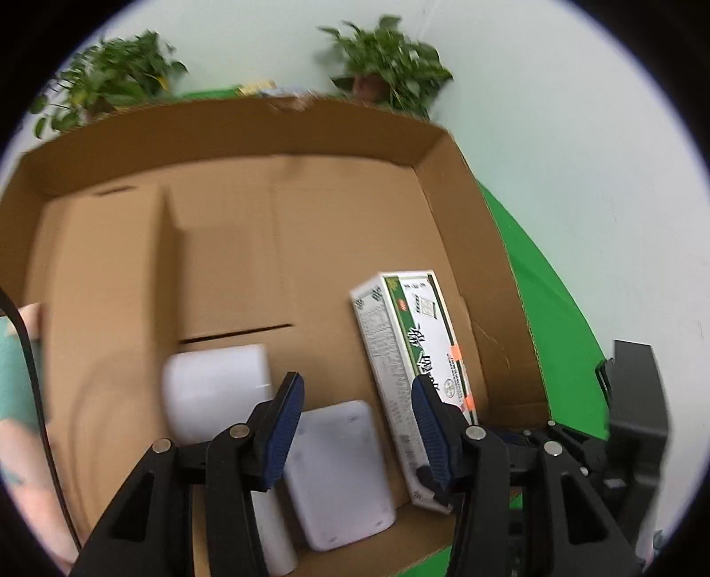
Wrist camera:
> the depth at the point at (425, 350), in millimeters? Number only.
186
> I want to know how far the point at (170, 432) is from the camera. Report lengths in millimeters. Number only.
107
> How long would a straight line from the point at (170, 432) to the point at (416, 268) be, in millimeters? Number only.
248
